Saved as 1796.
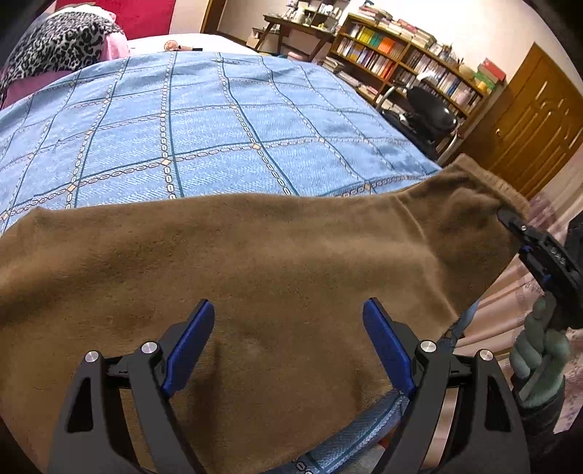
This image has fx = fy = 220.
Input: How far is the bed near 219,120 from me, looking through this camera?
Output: 12.0 inches
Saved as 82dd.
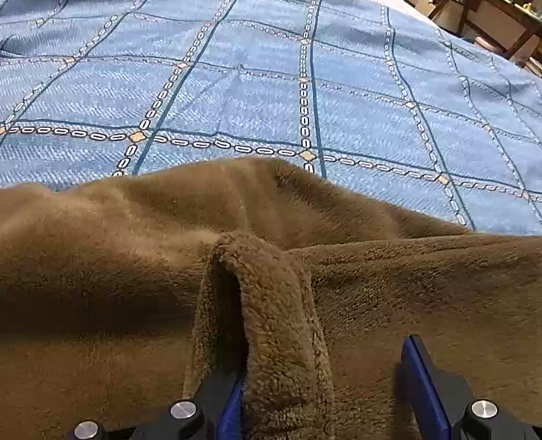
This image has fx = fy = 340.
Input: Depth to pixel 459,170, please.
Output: 11.8 inches
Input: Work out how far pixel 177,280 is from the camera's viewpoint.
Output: 5.1 inches
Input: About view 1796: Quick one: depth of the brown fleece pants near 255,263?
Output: 6.3 inches
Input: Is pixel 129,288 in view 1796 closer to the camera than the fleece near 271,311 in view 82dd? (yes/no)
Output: No
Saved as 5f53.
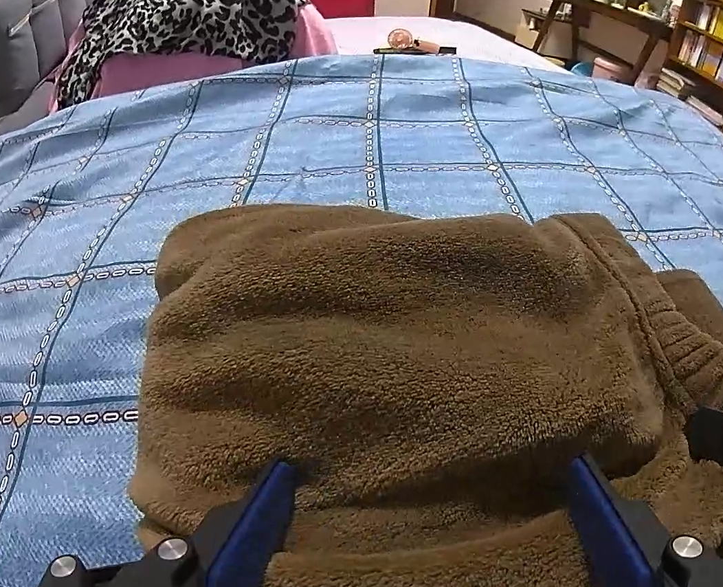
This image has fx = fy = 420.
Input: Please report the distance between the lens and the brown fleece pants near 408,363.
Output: 5.1 inches
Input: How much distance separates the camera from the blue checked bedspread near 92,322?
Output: 10.6 inches
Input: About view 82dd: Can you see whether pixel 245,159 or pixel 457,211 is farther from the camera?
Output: Pixel 457,211
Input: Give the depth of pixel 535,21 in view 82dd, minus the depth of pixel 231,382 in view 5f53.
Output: 60.6 inches
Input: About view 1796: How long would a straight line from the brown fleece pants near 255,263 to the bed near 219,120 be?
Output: 10.4 inches
